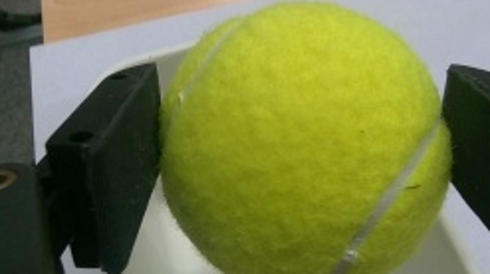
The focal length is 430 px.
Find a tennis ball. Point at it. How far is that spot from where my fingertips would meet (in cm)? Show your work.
Where the fingertips would meet: pixel (292, 112), depth ≈ 10.8 cm
Tennis ball: pixel (304, 134), depth ≈ 8.6 cm
Ahead = object depth − fingertip depth = 8.6 − 10.8 = -2.2 cm
Right of the fingertips ≈ 0.1 cm
Down from the fingertips ≈ 0.5 cm
Total distance = √(ahead² + right² + down²) = √((-2.2)² + 0.1² + 0.5²) = 2.3 cm
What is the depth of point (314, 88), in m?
0.09
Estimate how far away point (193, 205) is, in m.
0.10
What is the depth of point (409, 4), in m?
0.30
